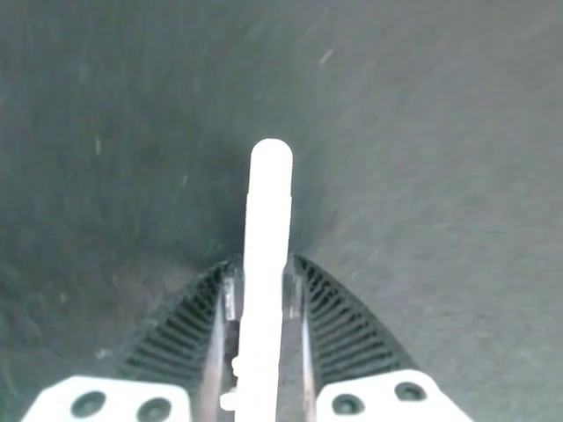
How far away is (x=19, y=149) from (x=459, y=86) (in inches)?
6.34

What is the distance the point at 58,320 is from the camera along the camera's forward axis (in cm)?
14.6

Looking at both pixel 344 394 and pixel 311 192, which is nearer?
pixel 344 394

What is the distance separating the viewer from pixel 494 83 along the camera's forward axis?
157mm

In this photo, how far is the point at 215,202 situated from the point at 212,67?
1.89 inches

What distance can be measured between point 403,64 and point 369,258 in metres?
0.07

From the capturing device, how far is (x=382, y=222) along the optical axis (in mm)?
155

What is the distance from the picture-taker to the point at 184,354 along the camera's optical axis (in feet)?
0.30

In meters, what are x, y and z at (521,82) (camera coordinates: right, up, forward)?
(0.096, 0.049, 0.159)

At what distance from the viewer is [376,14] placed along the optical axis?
14.7 cm

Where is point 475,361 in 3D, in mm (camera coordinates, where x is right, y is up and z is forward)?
(82, -65, 167)

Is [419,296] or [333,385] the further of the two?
[419,296]

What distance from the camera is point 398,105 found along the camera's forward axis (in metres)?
0.15

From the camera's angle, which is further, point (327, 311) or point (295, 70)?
point (295, 70)

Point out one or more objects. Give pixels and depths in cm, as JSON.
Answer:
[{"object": "white pen", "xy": [266, 202], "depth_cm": 12.9}]

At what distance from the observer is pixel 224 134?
0.14m

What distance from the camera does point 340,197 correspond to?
152mm

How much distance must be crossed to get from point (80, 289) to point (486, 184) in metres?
0.16
